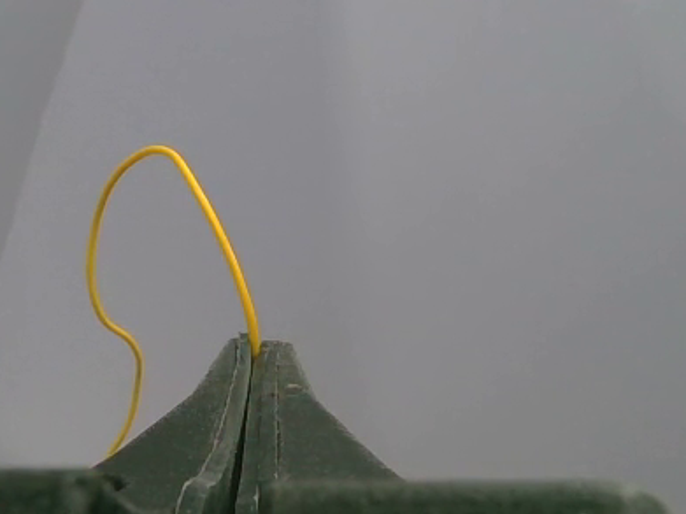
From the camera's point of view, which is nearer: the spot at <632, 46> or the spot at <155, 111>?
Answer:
spot at <632, 46>
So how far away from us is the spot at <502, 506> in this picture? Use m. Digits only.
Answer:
0.034
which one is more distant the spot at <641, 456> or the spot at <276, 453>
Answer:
spot at <641, 456>
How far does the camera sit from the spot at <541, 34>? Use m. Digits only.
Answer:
0.658
